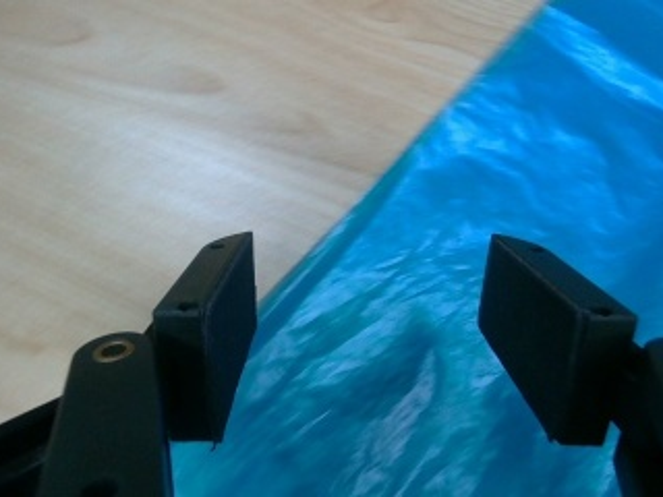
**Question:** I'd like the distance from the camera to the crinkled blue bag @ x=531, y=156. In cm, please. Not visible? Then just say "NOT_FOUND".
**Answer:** 14.7 centimetres.

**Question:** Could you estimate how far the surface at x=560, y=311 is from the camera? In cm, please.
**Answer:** 7.2 centimetres.

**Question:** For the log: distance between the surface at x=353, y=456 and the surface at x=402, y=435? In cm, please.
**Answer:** 1.4 centimetres.

